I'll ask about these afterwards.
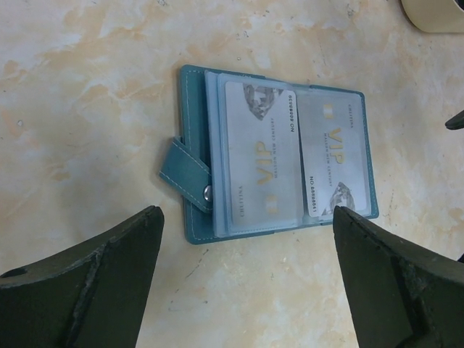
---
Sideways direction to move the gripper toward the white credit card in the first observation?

right

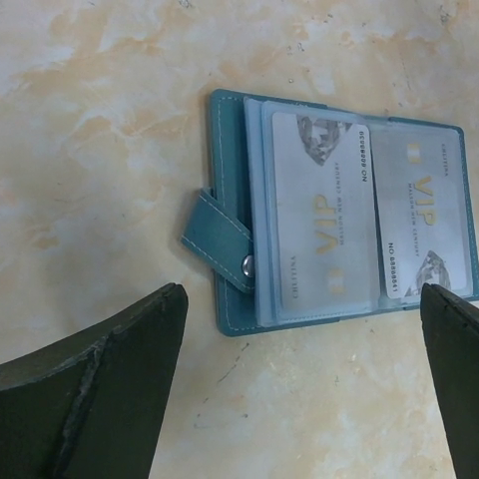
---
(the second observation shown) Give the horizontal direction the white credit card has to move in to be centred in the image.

left

